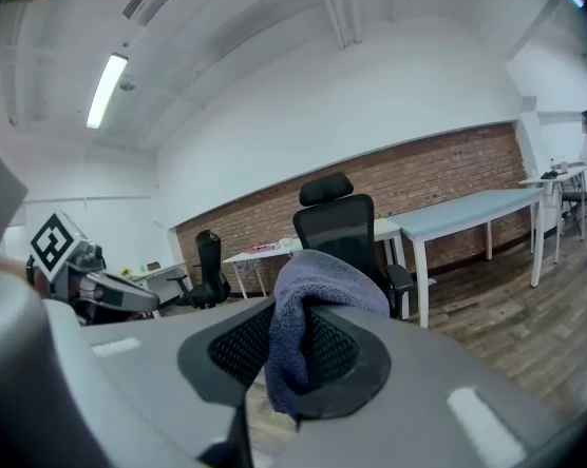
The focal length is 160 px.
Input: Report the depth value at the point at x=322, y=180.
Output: 997 mm.
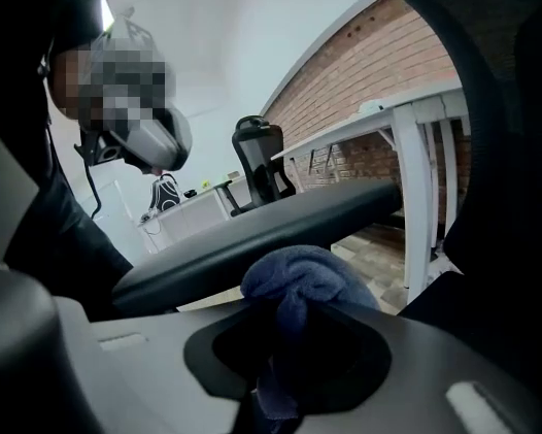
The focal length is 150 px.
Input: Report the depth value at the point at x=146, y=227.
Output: 1836 mm.
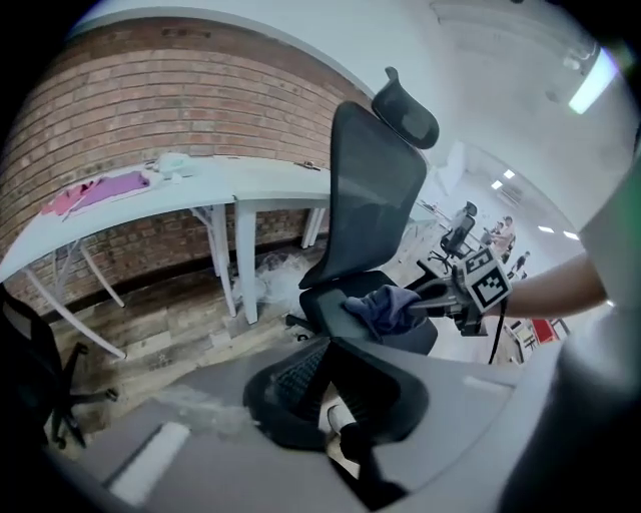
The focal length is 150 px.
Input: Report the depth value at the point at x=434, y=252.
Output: 2570 mm.
